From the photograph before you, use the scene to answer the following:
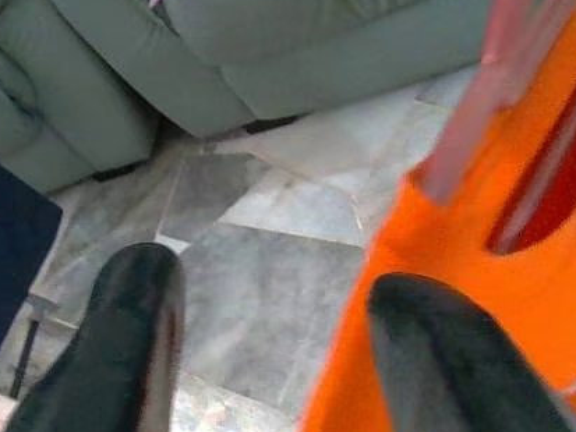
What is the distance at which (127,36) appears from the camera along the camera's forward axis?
0.993 m

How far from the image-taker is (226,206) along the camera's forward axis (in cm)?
113.6

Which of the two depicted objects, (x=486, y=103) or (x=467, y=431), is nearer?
(x=467, y=431)

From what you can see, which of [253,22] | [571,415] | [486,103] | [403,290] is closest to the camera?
[571,415]

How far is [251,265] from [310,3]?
1.479 ft

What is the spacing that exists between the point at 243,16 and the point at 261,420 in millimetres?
637

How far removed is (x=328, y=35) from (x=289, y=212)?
31.8 centimetres

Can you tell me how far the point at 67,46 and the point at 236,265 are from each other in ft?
1.672

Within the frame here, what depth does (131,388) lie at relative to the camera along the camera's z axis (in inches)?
2.39

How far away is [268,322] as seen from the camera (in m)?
0.944

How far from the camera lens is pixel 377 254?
0.439 ft

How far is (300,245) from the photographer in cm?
100.8

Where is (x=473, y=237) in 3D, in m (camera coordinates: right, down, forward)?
(0.050, 0.006, 0.157)

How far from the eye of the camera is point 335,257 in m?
0.967

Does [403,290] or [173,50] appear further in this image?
[173,50]

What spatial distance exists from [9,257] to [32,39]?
1.841 ft

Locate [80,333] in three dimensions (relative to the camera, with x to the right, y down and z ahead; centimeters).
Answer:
(-2.7, 1.5, 6.9)

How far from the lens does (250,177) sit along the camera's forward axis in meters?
1.157

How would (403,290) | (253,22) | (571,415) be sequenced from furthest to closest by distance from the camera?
(253,22) → (403,290) → (571,415)

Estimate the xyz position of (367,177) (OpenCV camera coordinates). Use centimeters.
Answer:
(14.1, -6.9, 104.0)

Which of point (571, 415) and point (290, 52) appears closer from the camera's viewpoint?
point (571, 415)

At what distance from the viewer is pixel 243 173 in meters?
1.172

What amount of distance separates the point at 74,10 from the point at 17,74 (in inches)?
8.04
